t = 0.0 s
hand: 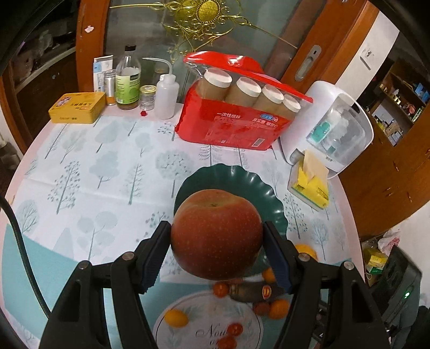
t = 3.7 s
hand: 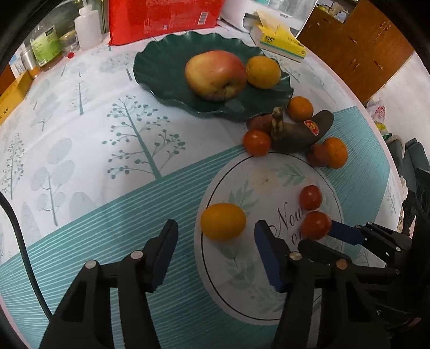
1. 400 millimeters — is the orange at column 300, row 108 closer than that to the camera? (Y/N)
Y.
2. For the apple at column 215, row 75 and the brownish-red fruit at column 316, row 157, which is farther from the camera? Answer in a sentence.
Measured from the camera, the farther of the apple at column 215, row 75 and the brownish-red fruit at column 316, row 157 is the brownish-red fruit.
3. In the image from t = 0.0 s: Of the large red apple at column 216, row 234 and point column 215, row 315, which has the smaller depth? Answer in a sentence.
The large red apple at column 216, row 234 and point column 215, row 315 differ in depth, and the closer of them is the large red apple at column 216, row 234.
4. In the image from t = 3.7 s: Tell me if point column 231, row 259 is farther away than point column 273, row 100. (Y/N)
N.
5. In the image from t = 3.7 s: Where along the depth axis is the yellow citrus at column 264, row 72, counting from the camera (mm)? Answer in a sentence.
From the lens, the yellow citrus at column 264, row 72 is about 179 millimeters away.
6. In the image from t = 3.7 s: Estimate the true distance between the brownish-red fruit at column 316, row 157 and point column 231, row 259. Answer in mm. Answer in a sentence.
A straight line from the brownish-red fruit at column 316, row 157 to point column 231, row 259 would be 152 millimeters long.
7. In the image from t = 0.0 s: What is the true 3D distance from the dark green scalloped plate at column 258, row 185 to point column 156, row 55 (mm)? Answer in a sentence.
The direct distance between the dark green scalloped plate at column 258, row 185 and point column 156, row 55 works out to 482 millimeters.
